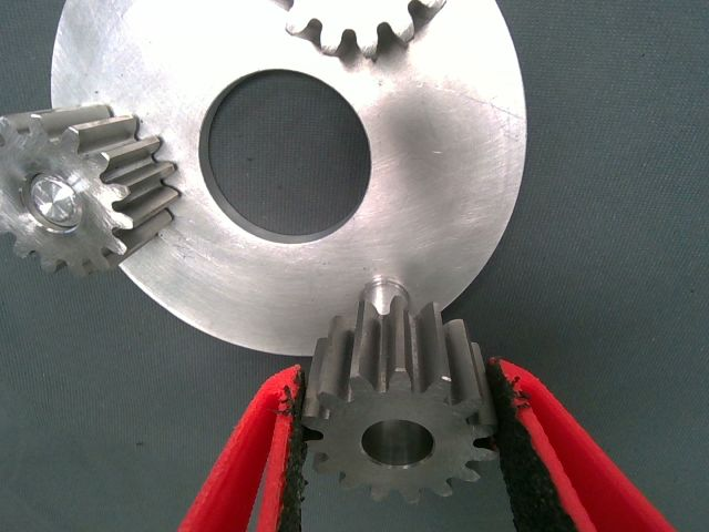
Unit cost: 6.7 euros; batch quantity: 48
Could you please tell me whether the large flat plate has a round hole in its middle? Yes, the large flat plate has a round hole in its middle.
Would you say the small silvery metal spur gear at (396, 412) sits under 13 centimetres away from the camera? yes
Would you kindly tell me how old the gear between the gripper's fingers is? I'm sorry, but I can't tell the gear's age from the photo.
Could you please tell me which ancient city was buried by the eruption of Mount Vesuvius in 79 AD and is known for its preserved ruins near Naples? That city was Pompeii, although nearby Herculaneum was buried as well.
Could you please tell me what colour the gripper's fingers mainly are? Bright red
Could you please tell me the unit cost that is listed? The listed unit cost is 6.7 euros.
